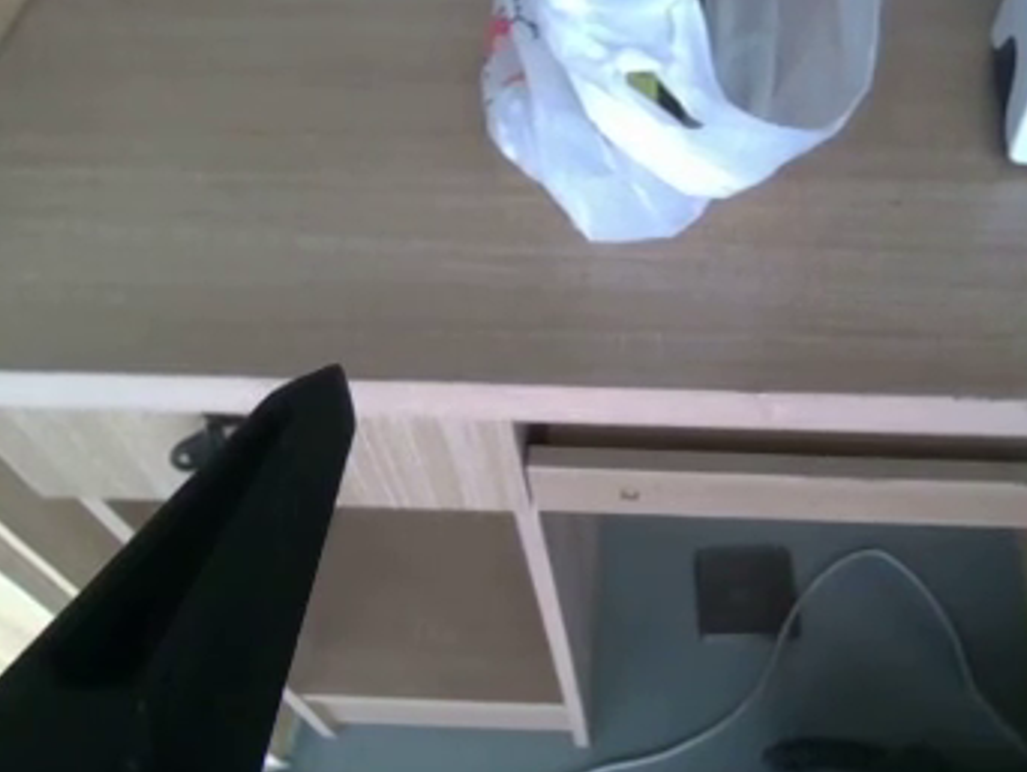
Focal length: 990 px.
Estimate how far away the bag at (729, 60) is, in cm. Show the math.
Actual size ≈ 19.7 cm
Endpoints: (487, 60), (875, 60)
Size in the image = 875 - 487 = 388 px
Depth = focal length · actual size / size in the image = 990 · 19.7 / 388 = 50.3 cm
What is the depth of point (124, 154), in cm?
51.4
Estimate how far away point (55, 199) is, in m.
0.495
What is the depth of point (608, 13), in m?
0.380
